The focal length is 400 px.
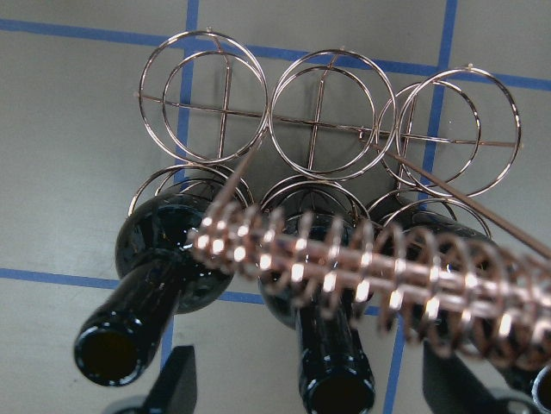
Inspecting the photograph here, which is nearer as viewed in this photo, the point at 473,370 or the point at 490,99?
the point at 490,99

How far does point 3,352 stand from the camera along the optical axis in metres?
0.41

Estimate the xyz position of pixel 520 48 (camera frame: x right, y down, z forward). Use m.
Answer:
(0.223, -0.144, 0.367)

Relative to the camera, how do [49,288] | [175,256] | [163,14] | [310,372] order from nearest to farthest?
[310,372]
[175,256]
[163,14]
[49,288]

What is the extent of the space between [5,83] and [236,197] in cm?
24.3

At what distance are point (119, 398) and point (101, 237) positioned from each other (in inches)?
6.91

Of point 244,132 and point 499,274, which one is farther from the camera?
point 244,132

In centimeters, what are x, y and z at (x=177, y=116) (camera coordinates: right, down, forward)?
(-9.7, -8.3, 37.6)

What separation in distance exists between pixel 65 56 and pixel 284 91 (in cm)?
20.6

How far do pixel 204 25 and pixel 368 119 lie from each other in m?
0.17

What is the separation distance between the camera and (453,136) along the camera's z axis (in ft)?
1.24

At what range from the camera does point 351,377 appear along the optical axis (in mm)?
143

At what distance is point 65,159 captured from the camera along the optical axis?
0.38 metres

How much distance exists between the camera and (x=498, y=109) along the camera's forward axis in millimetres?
375

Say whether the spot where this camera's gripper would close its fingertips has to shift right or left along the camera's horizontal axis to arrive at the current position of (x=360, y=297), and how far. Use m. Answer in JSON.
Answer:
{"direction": "right", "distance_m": 0.023}

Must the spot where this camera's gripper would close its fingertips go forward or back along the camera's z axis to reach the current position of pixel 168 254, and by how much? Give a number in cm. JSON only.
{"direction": "forward", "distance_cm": 3.7}

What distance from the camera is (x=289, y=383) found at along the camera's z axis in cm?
41.6

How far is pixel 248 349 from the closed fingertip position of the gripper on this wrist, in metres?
0.27

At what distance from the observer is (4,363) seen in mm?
412

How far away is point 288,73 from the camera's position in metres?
0.37

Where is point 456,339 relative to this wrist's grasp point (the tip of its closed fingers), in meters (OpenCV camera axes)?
(0.071, 0.002, 0.024)

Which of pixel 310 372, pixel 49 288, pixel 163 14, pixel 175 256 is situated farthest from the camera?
pixel 49 288

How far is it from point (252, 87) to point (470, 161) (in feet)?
0.70

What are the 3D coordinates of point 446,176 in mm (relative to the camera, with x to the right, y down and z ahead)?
(160, -27, 384)

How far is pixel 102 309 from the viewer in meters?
0.14

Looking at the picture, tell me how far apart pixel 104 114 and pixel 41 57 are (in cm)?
7.6

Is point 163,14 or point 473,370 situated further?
point 473,370
